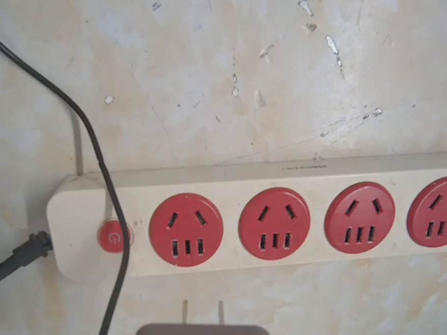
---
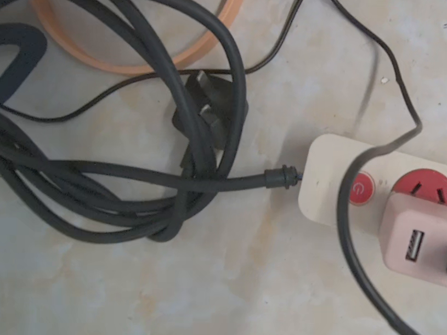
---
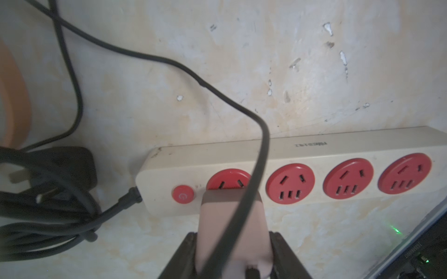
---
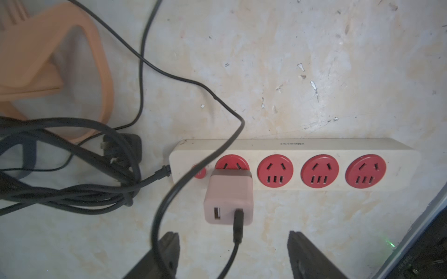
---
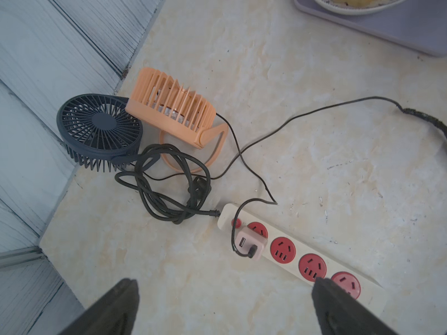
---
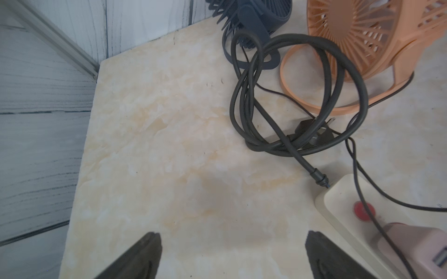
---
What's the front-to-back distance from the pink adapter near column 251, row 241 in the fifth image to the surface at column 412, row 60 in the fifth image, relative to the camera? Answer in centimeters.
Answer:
about 4.2 centimetres
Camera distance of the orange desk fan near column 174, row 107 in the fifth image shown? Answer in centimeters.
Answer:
about 24.9 centimetres
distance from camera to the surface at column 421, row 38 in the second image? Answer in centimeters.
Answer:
about 19.3 centimetres
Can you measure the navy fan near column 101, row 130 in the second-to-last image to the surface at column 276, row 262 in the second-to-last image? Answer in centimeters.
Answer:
about 34.5 centimetres
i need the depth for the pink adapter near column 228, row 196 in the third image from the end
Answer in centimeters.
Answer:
about 12.8 centimetres
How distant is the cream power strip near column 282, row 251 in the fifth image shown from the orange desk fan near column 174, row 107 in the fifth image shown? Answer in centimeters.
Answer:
about 24.6 centimetres
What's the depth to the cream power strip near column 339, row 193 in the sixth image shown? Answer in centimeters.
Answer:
about 15.5 centimetres
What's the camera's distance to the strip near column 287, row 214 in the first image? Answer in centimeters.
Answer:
about 17.3 centimetres
